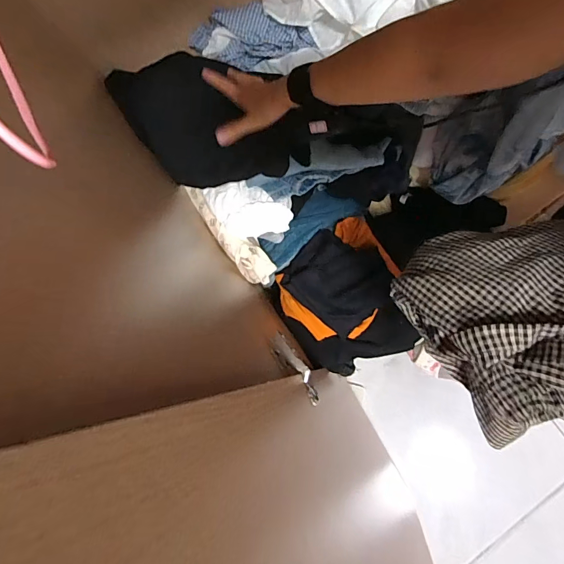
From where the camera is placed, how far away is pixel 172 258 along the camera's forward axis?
2.096 ft

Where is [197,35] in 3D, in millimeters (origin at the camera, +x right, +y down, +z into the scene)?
(-142, -419, 633)

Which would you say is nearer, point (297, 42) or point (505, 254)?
point (505, 254)

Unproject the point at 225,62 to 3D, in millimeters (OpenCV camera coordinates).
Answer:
(-95, -373, 634)

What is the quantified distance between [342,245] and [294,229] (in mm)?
99

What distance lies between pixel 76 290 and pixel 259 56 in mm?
460

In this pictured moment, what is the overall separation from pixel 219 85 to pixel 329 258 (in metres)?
0.364

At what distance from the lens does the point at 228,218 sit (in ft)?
2.016

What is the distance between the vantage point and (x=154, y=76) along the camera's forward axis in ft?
2.065

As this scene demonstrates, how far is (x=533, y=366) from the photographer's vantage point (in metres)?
0.310

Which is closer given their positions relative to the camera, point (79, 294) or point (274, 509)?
point (79, 294)

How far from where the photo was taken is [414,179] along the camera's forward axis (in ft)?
2.723

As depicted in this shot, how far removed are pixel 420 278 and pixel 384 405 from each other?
35.96 inches

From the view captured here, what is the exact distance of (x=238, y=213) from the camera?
61.1cm

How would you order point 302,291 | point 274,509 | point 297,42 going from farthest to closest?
point 274,509 → point 302,291 → point 297,42

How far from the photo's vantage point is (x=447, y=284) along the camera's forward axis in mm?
359

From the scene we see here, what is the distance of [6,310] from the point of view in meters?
0.519

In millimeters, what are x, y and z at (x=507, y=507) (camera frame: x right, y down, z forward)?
(633, 611, 1119)

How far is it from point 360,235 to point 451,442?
0.773 m

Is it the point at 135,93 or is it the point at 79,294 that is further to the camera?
the point at 135,93

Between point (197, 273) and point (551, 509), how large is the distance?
1.183 m

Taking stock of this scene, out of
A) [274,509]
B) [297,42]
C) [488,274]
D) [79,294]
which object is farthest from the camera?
[274,509]

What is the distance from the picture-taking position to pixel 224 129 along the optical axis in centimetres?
55.0
